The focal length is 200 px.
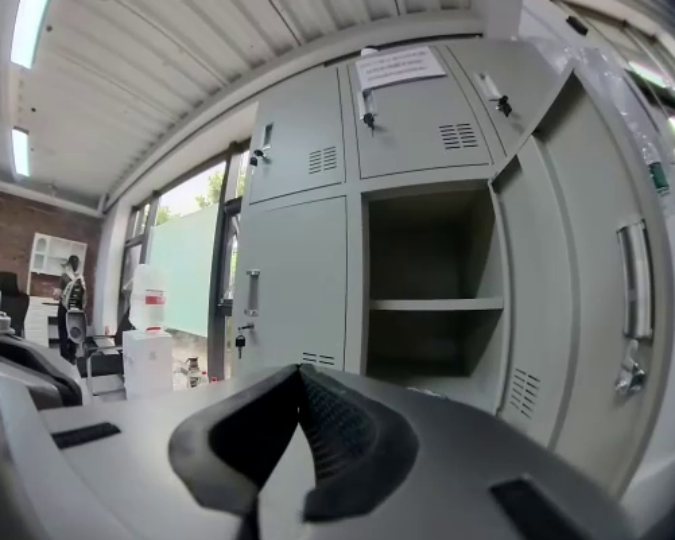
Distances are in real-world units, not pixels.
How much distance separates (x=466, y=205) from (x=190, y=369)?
6.171 feet

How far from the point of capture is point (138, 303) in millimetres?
946

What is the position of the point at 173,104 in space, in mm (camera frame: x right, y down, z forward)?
(-1492, -1597, 1203)

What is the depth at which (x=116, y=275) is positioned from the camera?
2.046m

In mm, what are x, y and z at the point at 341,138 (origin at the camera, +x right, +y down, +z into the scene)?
(17, -300, 417)

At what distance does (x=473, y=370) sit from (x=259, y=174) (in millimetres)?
765

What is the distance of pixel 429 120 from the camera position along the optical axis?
360 mm

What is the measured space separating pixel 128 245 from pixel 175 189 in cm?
136.9

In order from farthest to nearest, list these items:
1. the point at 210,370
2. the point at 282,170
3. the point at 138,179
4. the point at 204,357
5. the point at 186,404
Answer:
1. the point at 138,179
2. the point at 204,357
3. the point at 210,370
4. the point at 186,404
5. the point at 282,170

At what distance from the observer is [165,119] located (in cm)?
132.3

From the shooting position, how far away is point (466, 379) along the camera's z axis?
1.564 ft

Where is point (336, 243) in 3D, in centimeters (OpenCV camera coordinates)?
(-0.2, -5.2, 39.3)

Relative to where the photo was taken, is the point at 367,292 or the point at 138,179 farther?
the point at 138,179

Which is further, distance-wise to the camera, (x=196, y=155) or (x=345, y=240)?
(x=196, y=155)

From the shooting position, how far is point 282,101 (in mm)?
499

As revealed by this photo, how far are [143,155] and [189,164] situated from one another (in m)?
0.836

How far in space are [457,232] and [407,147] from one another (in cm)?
41.3

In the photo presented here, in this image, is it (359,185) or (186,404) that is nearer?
(359,185)

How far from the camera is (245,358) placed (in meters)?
0.424

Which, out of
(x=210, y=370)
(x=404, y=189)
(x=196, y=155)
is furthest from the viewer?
(x=196, y=155)

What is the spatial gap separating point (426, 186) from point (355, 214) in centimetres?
14.6

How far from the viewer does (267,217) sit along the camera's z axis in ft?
1.485

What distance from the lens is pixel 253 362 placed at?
416 mm
